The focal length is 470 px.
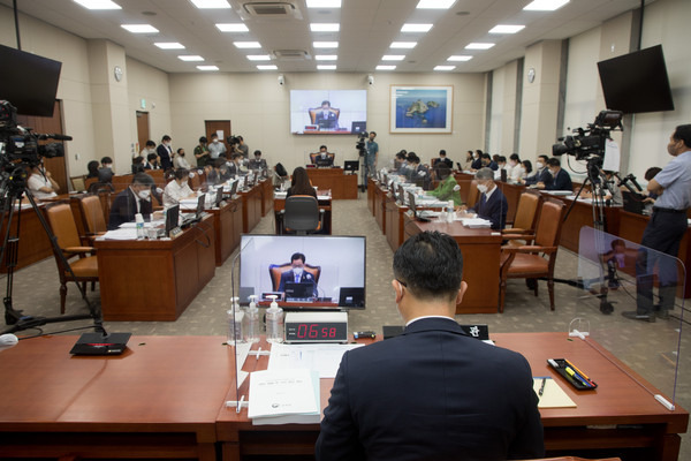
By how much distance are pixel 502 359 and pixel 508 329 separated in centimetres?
322

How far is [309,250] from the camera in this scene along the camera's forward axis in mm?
2703

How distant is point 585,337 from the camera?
2221 mm

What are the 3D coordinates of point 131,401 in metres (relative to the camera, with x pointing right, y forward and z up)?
(-0.78, 1.70, -0.62)

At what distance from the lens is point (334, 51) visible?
11.2 meters

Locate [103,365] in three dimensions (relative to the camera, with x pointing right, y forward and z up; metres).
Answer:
(-1.02, 1.97, -0.57)

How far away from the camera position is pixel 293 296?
8.76ft

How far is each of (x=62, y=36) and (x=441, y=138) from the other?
10472mm

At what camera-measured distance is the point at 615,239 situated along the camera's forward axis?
2.27 meters

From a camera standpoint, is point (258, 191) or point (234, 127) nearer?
point (258, 191)

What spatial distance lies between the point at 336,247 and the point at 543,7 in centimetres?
693

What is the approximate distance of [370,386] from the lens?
106 centimetres

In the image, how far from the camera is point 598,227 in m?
4.78

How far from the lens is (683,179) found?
394 centimetres

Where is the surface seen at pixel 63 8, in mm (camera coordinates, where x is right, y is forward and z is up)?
(-4483, 7453, 3529)

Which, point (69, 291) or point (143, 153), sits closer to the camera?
point (69, 291)

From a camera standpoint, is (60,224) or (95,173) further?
(95,173)

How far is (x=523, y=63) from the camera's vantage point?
12.1 metres

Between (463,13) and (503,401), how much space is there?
8039mm

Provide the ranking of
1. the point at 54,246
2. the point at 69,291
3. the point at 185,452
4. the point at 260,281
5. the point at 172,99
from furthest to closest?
the point at 172,99 → the point at 69,291 → the point at 54,246 → the point at 260,281 → the point at 185,452

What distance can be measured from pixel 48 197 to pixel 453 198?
19.0 ft

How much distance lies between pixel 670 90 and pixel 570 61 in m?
3.49

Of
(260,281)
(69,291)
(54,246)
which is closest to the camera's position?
(260,281)
